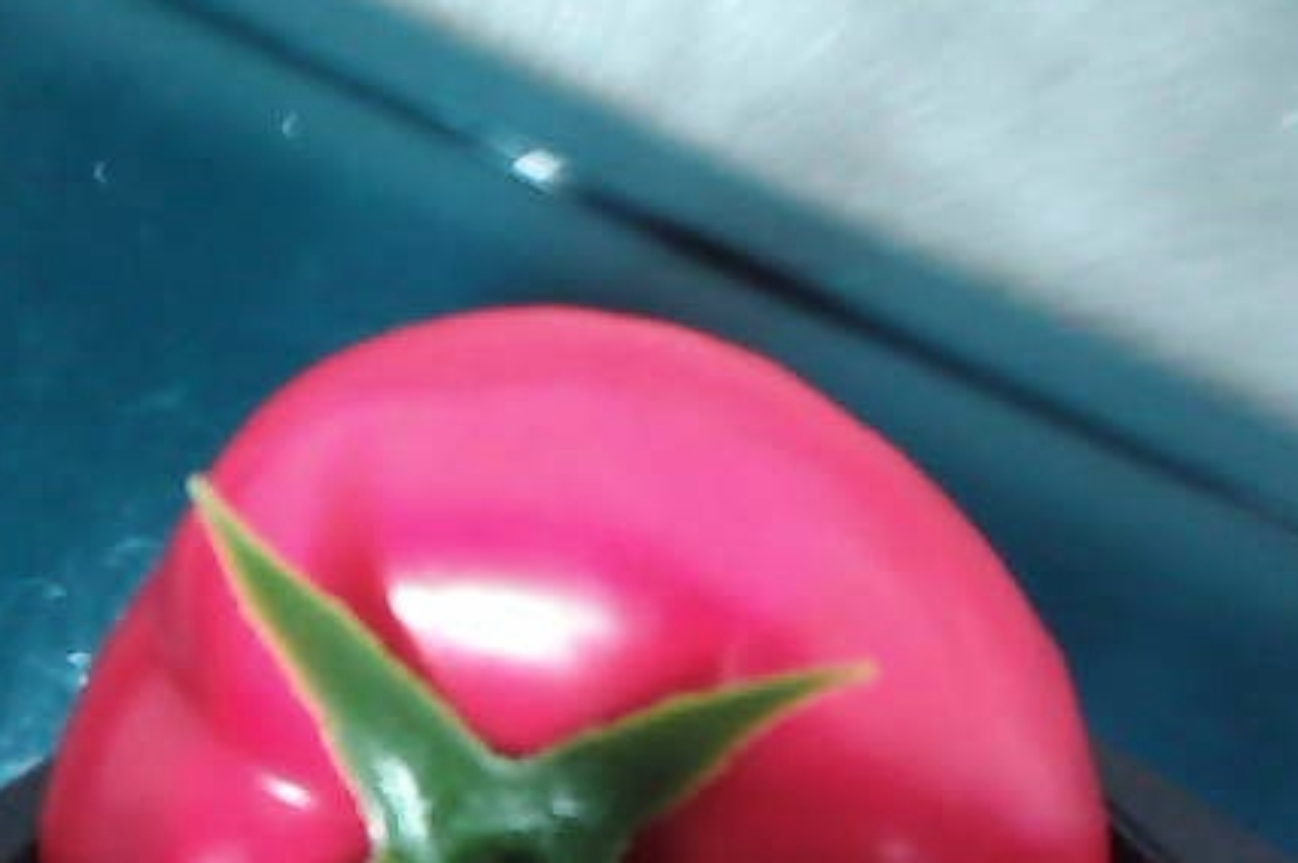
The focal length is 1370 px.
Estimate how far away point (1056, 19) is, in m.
0.18
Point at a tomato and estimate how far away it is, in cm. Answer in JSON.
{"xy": [591, 518], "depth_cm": 8.8}
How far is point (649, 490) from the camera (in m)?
0.09
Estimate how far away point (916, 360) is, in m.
0.17
